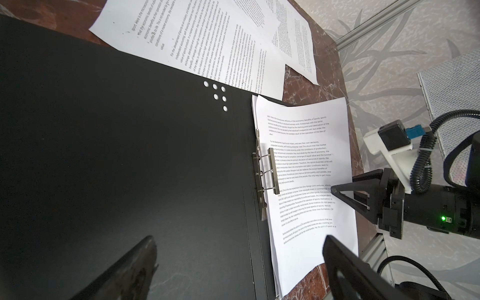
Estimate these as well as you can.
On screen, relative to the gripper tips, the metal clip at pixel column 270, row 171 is higher.
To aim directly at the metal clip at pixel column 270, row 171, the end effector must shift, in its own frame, down.
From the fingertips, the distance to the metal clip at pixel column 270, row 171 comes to 177 millimetres.
